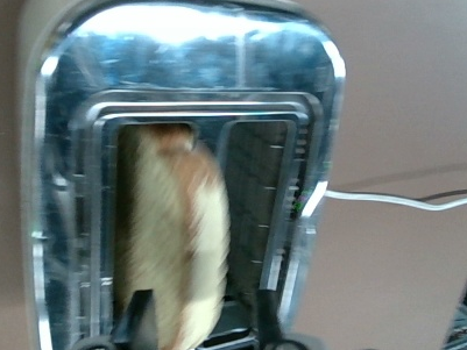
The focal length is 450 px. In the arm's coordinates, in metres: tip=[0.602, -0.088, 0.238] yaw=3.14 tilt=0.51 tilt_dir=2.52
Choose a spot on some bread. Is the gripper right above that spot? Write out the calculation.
Bread: pixel (172, 200)
Spot straight below the gripper: (175, 264)
Offset right in the picture ≈ 0.003 m
Offset up in the picture ≈ 0.025 m
Picture right, in the arm's axes = (cos(yaw), sin(yaw)) = (cos(3.14), sin(3.14)) = (-1.000, 0.002)
Picture up, in the arm's axes = (-sin(yaw), cos(yaw)) = (-0.002, -1.000)
Move = offset right * picture right + offset up * picture up = 0.003 * (-1.000, 0.002) + 0.025 * (-0.002, -1.000) = (-0.003, -0.025) m
Target = tip + move = (0.602, -0.088) + (-0.003, -0.025) = (0.599, -0.113) m
Distance to move = sqrt((-0.003)^2 + (-0.025)^2) = 0.025 m
Lined up (within 0.02 m)? 0.025 >= 0.02, so no
